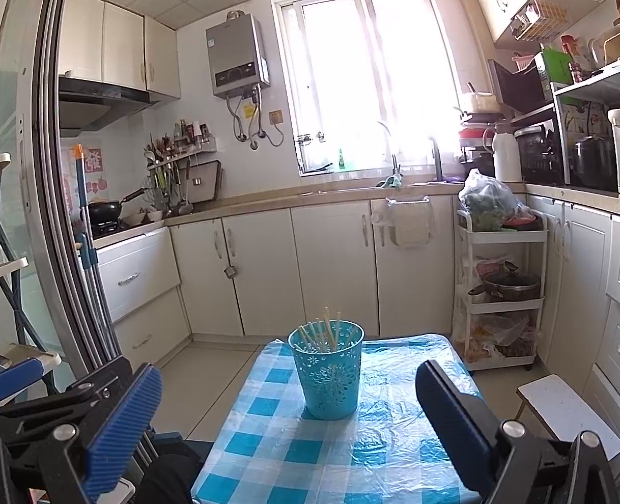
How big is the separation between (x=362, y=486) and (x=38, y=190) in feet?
2.368

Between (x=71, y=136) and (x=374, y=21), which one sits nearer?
(x=71, y=136)

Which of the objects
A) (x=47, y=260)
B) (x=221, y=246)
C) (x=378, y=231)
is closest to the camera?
(x=47, y=260)

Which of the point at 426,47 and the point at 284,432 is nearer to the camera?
the point at 284,432

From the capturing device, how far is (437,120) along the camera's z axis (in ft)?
5.595

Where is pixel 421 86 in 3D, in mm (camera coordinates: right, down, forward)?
(709, -1047, 1680)

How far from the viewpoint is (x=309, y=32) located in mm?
1753

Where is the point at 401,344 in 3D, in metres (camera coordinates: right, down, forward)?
(0.234, 0.228, 0.742)

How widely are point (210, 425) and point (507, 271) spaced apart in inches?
53.84

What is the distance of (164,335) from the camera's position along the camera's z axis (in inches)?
60.14

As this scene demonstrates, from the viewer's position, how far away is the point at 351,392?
1.693 feet

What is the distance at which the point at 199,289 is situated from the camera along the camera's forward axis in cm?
165.6

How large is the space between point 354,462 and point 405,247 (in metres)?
0.962

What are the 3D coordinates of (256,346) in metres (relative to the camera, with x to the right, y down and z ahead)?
(-0.293, 0.522, 1.663)

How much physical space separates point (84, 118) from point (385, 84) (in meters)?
1.824

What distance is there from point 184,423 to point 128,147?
1.905 metres

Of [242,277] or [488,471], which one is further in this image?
[242,277]

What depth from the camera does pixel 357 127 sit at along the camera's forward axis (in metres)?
1.826

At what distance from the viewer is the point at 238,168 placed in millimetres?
1987

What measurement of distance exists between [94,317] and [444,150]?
6.285 ft

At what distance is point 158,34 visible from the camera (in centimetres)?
163.9

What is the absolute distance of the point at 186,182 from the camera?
76.97 inches

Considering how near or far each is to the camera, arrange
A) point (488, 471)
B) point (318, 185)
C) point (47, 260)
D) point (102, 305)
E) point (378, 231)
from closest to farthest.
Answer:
1. point (488, 471)
2. point (47, 260)
3. point (102, 305)
4. point (378, 231)
5. point (318, 185)
